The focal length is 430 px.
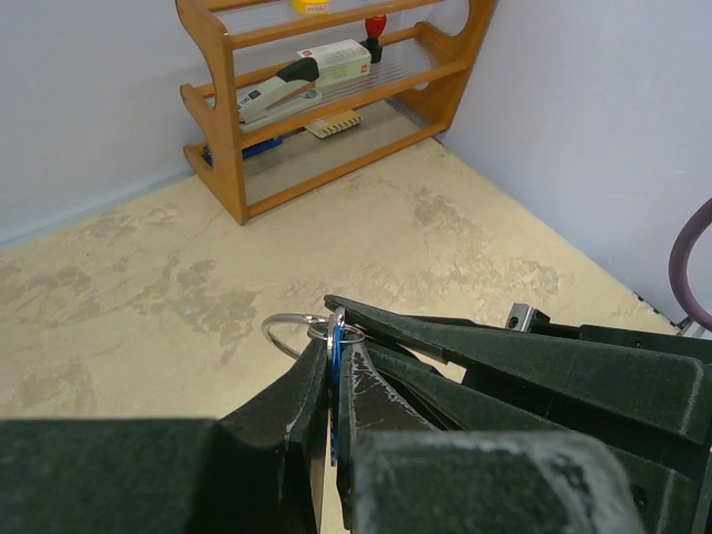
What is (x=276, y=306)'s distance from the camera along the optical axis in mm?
613

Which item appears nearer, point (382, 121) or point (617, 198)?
point (617, 198)

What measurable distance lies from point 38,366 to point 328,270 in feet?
1.281

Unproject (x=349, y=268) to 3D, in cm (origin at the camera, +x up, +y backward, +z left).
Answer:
(0.3, -66.7, 1.8)

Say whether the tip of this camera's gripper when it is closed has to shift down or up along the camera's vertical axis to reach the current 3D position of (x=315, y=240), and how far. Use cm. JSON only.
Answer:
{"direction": "up", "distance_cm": 7.2}

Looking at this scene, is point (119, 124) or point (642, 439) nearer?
point (642, 439)

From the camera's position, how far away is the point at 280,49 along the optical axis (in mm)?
724

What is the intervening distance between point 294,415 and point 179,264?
61.5cm

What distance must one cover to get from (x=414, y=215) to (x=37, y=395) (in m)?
0.586

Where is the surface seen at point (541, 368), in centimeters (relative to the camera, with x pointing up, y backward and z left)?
(-3.1, -13.6, -5.7)

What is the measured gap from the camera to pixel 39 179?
621mm

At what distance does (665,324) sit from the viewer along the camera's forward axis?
0.673m

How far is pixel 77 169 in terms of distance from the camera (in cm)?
64.7

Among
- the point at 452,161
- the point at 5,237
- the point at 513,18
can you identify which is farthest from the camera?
the point at 452,161

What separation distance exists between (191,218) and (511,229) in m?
0.537

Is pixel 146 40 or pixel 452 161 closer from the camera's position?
pixel 146 40

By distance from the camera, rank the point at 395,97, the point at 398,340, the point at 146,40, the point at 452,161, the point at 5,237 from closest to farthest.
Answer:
the point at 398,340 < the point at 146,40 < the point at 5,237 < the point at 452,161 < the point at 395,97

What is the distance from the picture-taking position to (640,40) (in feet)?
1.919

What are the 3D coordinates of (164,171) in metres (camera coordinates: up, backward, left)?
(0.170, -0.741, 0.340)

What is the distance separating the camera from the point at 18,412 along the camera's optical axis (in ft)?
1.620

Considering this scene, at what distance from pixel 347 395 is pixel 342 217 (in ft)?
2.124

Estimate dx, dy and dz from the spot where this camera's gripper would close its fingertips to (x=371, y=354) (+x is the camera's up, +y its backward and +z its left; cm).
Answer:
(-0.5, -0.6, -1.2)

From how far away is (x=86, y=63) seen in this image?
1.849ft

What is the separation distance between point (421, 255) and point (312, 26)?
0.360 meters

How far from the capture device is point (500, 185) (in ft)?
2.859

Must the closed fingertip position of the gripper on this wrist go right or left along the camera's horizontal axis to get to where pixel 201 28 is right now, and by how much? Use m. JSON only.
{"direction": "left", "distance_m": 0.169}

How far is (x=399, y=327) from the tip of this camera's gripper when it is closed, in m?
0.023
